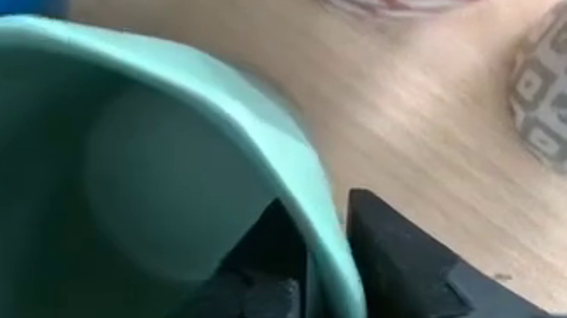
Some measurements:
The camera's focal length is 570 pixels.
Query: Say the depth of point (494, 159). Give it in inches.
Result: 7.5 in.
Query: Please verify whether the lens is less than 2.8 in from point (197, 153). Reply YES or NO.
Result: NO.
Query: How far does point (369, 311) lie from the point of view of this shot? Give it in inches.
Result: 3.1 in.
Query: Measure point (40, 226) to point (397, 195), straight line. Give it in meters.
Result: 0.108 m.
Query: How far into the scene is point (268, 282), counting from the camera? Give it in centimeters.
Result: 7.0 cm.
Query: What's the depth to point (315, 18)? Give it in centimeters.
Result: 18.3 cm.
